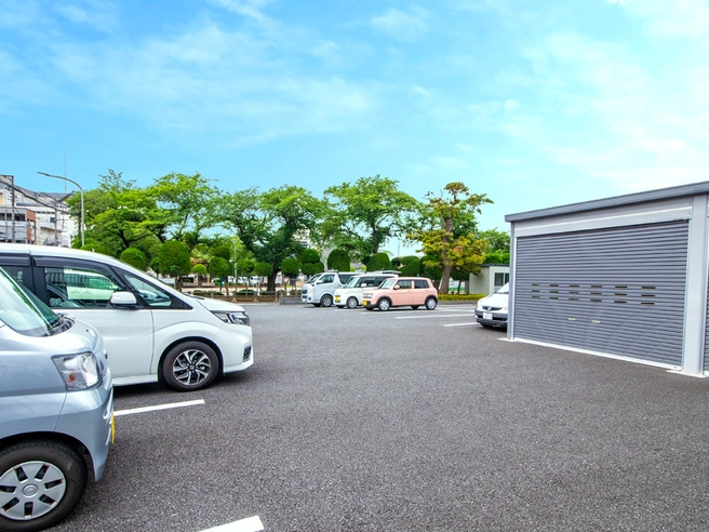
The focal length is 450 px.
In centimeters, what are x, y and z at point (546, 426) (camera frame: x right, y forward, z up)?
(184, 448, -155)

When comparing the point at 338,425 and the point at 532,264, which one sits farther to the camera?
the point at 532,264

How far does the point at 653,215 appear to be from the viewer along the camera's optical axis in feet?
26.2

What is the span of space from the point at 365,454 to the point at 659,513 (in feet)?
6.33

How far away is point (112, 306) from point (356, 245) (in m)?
27.7

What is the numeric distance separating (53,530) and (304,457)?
170 centimetres

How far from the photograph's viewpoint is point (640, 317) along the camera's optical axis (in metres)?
8.14

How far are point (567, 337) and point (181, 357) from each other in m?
7.64

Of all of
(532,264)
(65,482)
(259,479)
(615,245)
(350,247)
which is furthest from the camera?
(350,247)

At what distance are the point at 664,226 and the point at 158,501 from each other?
8450 mm

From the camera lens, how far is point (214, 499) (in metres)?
2.85

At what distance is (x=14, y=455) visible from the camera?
2.30 meters

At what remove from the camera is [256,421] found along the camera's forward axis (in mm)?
4325

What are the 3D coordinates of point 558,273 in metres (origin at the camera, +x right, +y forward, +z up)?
(4.24, 9.70, -0.15)

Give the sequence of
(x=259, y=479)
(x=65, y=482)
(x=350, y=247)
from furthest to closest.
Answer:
(x=350, y=247) → (x=259, y=479) → (x=65, y=482)

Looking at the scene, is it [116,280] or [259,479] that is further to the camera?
[116,280]

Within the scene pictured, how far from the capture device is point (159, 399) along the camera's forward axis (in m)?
4.93

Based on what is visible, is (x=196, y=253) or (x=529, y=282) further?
(x=196, y=253)

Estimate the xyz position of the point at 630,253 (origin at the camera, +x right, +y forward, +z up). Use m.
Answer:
(4.90, 8.36, 0.22)

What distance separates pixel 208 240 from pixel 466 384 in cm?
2787

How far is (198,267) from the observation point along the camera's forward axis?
33.4 m

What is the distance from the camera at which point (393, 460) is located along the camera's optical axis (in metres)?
3.53

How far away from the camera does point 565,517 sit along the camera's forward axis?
282 cm
